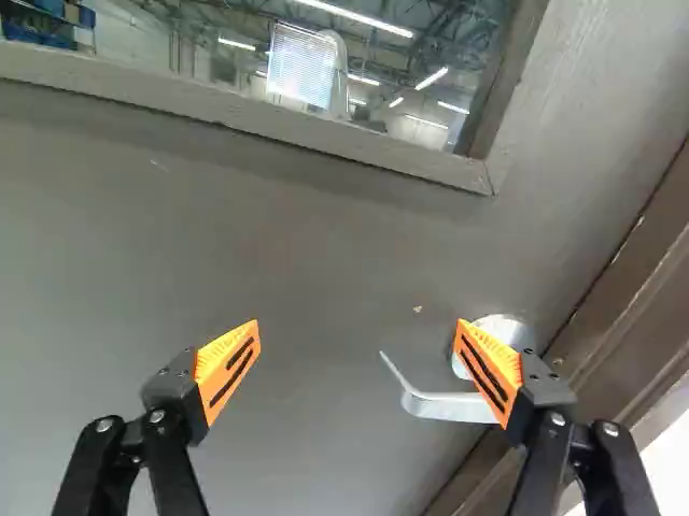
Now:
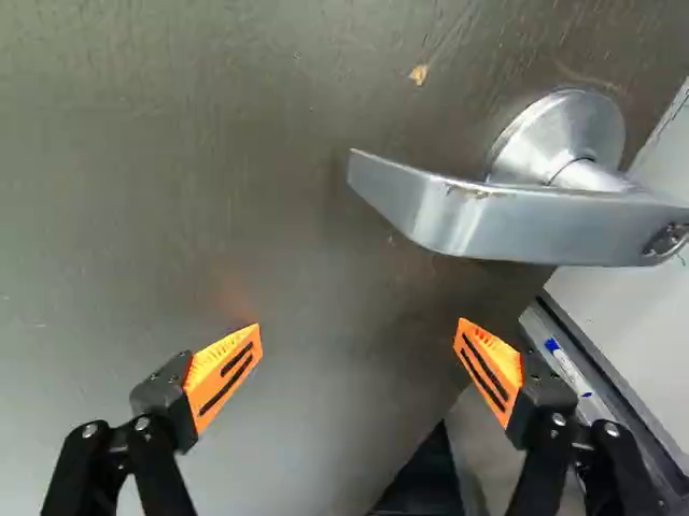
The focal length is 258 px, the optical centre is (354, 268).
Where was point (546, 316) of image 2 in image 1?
hidden
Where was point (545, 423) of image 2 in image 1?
on the gripper
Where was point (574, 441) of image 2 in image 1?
on the gripper
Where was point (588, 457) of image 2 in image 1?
on the gripper
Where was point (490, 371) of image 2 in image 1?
on the gripper
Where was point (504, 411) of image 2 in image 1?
on the gripper
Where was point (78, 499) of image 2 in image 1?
on the gripper
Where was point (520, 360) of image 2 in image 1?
on the gripper
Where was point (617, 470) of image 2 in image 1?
on the gripper
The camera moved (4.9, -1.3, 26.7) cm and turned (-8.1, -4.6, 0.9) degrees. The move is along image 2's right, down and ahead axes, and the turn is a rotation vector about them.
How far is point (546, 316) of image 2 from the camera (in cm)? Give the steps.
In image 1: hidden, so can't triangulate
Depth ≈ 58.5 cm
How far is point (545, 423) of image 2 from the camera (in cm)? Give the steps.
In image 1: it moves with the camera, so can't triangulate
Depth ≈ 10.2 cm
